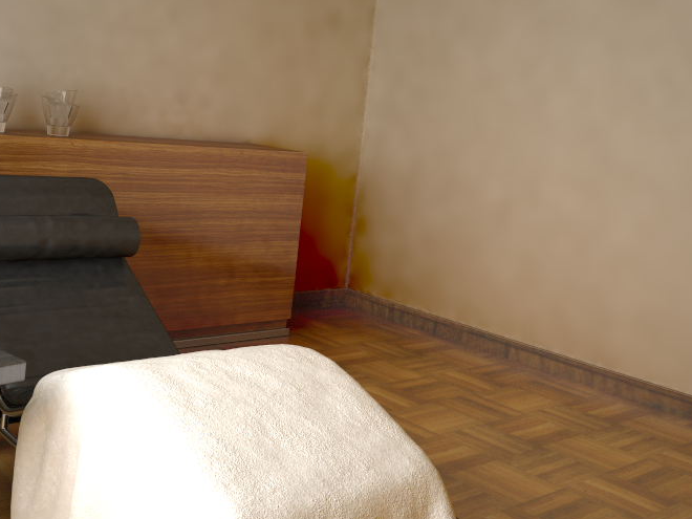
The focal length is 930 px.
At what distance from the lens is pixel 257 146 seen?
4.53 m

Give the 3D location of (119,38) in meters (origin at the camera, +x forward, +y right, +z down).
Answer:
(4.11, -1.03, -1.00)

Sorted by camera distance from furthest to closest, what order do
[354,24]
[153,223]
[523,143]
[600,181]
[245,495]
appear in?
1. [354,24]
2. [523,143]
3. [600,181]
4. [153,223]
5. [245,495]

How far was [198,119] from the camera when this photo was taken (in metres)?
4.50

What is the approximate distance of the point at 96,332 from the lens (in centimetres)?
276

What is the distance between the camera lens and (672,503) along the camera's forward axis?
120 inches

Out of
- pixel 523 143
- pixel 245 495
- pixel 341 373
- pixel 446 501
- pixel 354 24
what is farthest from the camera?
pixel 354 24

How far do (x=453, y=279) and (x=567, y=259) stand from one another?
695 mm

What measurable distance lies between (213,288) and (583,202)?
5.69 feet

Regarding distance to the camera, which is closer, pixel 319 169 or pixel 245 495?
pixel 245 495

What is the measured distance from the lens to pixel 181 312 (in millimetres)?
4122

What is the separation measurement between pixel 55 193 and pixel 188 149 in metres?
1.06

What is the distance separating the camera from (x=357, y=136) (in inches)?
207

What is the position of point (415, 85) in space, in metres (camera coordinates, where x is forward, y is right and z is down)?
(4.98, 0.38, -0.95)

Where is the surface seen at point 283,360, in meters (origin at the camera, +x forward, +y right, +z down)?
(2.29, -0.15, 0.24)

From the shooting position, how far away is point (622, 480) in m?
3.20

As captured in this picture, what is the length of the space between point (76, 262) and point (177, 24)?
1.76 meters

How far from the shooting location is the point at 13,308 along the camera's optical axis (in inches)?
105

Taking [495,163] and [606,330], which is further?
[495,163]

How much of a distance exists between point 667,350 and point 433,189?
147cm

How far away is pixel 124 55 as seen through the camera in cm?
415

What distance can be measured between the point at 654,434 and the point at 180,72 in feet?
8.57

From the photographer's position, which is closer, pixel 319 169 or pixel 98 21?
pixel 98 21
